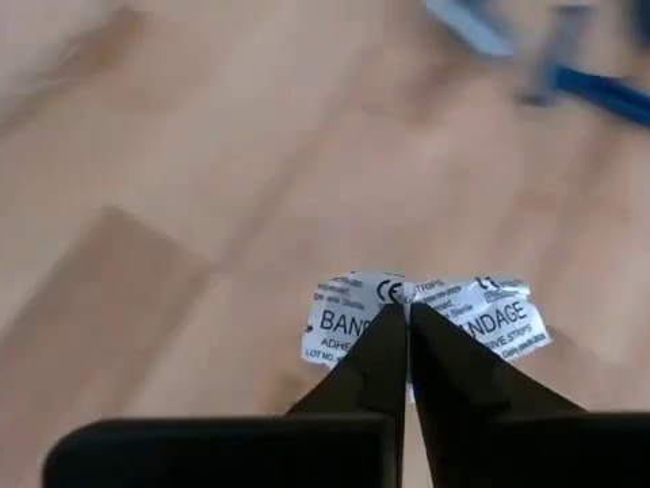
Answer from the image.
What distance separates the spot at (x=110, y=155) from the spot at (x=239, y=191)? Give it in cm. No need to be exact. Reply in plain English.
roughly 4 centimeters
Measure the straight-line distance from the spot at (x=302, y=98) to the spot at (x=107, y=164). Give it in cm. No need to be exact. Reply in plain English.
Roughly 7 centimeters.
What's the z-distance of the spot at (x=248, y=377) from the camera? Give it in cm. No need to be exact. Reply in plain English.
Maybe 13 centimeters.
